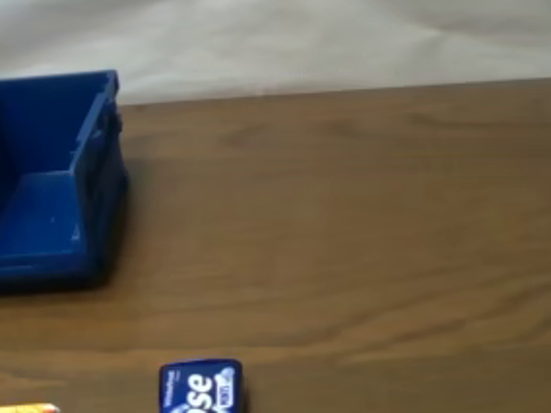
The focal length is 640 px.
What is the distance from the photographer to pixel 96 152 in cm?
38.6

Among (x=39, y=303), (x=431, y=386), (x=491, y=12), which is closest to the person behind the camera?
(x=431, y=386)

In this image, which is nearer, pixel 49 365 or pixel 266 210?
pixel 49 365

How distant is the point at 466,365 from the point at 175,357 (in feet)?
0.477

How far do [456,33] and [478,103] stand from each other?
7.2 centimetres

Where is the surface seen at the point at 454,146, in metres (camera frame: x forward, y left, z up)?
(0.493, -0.140, 0.047)

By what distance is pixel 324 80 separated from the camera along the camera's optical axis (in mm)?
593

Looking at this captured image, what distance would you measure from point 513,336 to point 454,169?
16.5cm

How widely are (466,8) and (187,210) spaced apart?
321 mm

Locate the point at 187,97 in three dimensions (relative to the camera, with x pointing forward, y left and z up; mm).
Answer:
(597, 84, 103)

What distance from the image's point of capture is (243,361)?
1.059ft

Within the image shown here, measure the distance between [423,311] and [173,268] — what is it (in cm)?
14.8

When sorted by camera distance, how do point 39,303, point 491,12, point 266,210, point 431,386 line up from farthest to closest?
point 491,12, point 266,210, point 39,303, point 431,386

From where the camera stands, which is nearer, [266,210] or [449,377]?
[449,377]

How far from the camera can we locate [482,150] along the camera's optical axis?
0.485m

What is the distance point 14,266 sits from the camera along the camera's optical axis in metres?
0.357

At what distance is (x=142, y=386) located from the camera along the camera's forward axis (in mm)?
313

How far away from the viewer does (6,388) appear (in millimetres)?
314

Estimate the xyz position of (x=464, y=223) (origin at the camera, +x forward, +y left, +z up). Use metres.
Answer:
(0.410, -0.122, -0.011)

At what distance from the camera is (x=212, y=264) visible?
1.270 feet

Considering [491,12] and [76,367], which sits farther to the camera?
[491,12]

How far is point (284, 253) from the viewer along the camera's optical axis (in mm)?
393

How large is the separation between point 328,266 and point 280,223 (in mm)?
53
